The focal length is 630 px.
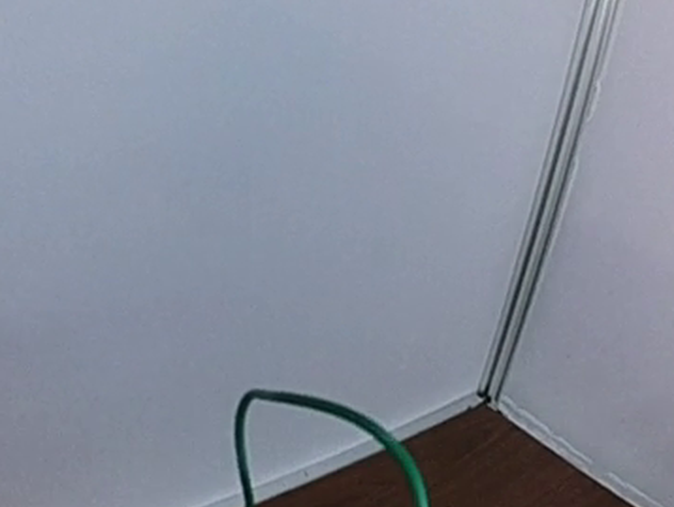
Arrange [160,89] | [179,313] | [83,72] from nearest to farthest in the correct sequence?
[83,72], [160,89], [179,313]

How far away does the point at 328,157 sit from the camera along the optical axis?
1.971 ft

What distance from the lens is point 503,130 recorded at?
2.464ft

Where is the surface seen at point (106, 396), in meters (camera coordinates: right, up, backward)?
(-0.215, -0.132, -0.554)

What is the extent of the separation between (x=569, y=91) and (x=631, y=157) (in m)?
0.124

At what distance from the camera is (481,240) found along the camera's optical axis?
2.677 feet

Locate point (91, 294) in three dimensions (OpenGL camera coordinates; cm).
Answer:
(-20.6, -3.5, -50.5)

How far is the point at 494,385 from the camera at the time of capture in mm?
972

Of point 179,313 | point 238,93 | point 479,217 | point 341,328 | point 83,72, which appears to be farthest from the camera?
point 479,217

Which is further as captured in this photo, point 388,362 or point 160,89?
point 388,362

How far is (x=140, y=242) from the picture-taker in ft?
1.690

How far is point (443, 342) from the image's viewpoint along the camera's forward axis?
2.819 ft

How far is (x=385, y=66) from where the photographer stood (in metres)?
0.593

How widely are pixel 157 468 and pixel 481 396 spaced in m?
0.543

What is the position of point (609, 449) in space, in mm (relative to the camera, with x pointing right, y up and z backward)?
(392, -293, -841)

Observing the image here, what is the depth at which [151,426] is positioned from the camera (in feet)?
1.968

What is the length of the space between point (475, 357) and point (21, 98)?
2.402ft

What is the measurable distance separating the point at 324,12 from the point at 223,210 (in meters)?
0.194

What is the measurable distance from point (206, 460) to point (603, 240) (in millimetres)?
582

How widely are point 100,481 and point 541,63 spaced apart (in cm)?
69.8

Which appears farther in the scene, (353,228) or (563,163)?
(563,163)

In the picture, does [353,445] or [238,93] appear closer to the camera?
[238,93]

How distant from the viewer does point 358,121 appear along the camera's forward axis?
0.605 metres
